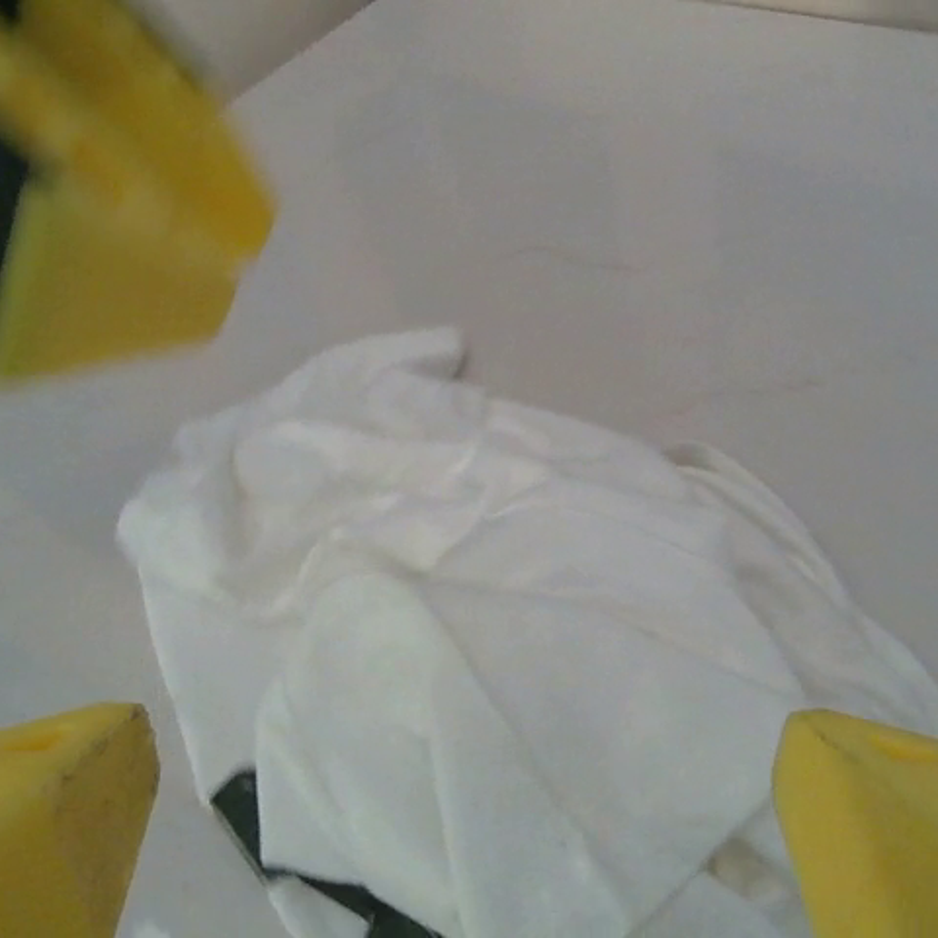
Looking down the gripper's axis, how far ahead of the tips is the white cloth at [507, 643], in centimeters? About 11.8 centimeters.
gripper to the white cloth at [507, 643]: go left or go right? Right, no doubt.
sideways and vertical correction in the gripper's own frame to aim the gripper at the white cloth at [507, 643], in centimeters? You'd move 1.4 centimeters right and 8.1 centimeters down.
